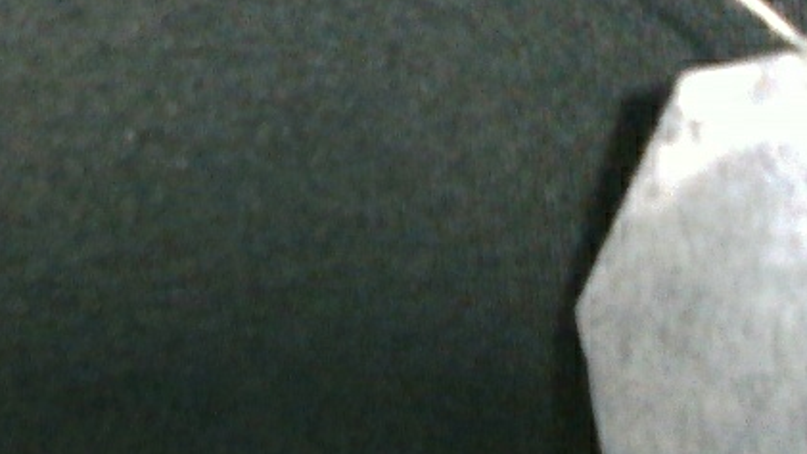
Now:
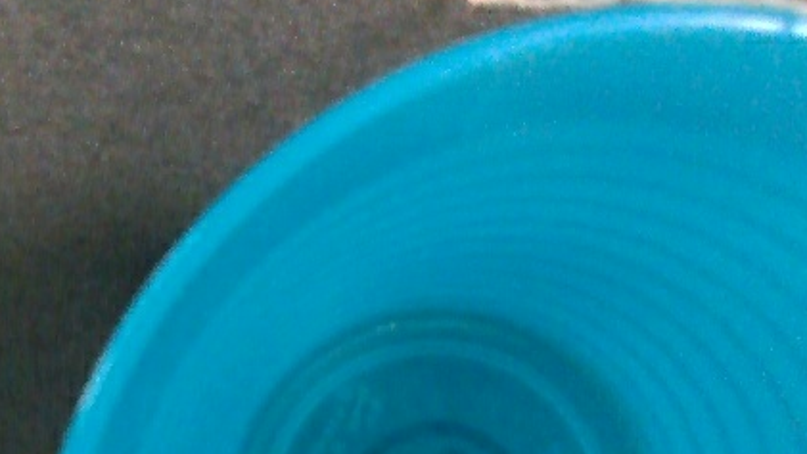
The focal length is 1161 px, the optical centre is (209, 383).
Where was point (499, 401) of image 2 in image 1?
out of view
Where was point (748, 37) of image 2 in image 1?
out of view
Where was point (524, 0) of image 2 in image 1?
out of view
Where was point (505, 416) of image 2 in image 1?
out of view
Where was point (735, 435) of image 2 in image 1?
out of view
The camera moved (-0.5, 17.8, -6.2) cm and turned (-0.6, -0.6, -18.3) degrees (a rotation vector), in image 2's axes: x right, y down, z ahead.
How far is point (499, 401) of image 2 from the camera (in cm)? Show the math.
In image 1: out of view, so can't triangulate
Estimated depth ≈ 15.0 cm
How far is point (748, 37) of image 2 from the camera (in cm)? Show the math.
In image 1: out of view, so can't triangulate
Estimated depth ≈ 6.7 cm
